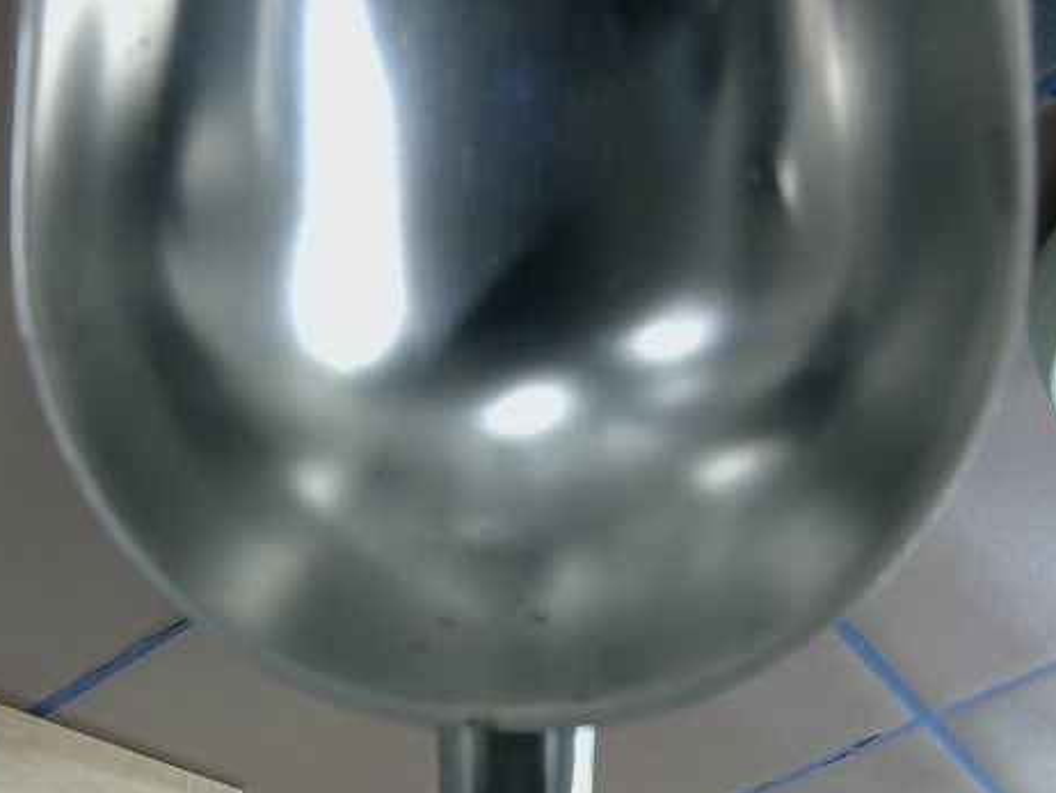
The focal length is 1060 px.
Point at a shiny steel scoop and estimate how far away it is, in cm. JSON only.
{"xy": [522, 273], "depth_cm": 11.9}
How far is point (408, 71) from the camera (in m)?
0.119
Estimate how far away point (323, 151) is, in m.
0.122
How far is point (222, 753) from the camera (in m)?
0.582
